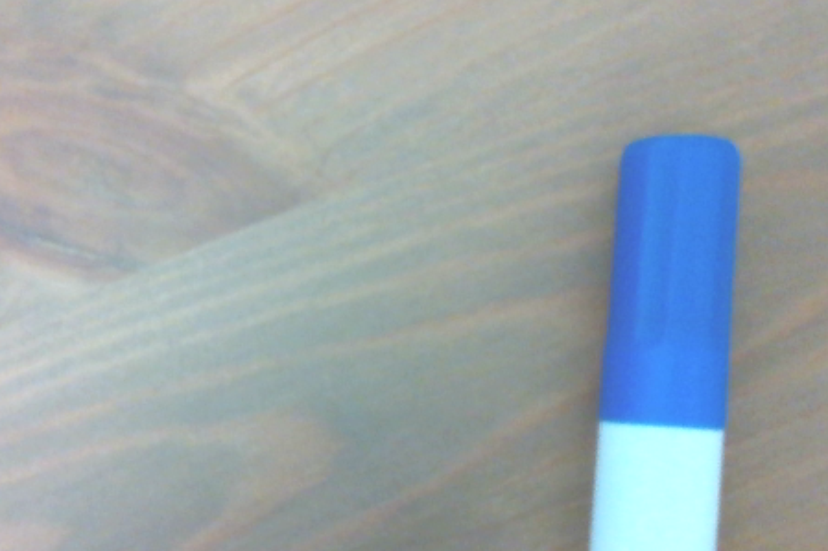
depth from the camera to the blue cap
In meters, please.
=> 0.133 m
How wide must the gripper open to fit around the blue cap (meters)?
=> 0.014 m
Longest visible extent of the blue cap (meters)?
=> 0.035 m
